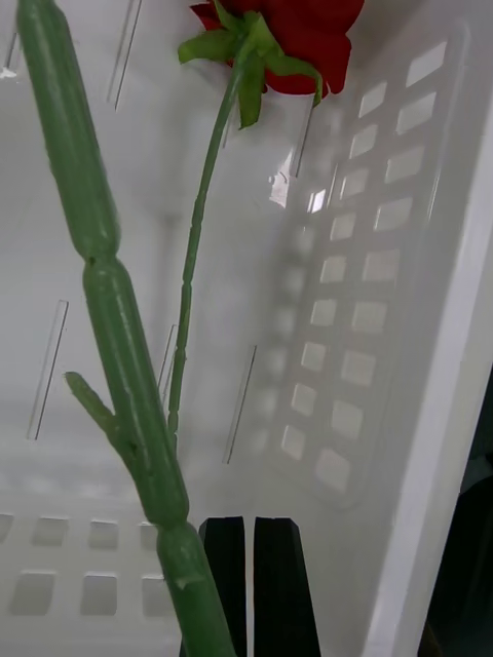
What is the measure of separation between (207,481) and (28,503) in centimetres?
9.5

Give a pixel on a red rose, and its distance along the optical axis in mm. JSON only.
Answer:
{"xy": [298, 31], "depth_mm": 187}

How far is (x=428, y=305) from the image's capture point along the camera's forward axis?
0.533 ft

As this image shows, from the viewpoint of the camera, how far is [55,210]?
204mm

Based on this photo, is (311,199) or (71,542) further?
(311,199)

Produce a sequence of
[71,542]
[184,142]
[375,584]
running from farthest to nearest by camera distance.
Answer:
[184,142] → [71,542] → [375,584]

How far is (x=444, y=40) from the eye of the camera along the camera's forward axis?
185 mm

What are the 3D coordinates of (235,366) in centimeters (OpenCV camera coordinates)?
(-0.3, 2.2, 23.7)

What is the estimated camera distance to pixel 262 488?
241 mm

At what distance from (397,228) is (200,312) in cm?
11.1

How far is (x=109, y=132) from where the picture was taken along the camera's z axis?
0.688ft

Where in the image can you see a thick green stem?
[114,339]

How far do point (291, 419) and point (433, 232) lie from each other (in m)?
0.126

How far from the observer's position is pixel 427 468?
0.517 ft

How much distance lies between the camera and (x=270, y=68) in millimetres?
201

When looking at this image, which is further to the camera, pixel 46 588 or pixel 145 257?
pixel 145 257

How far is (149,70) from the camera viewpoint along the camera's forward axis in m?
0.213

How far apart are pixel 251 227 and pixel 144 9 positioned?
0.412 ft

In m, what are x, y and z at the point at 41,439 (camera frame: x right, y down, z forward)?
(-0.104, 0.057, 0.209)
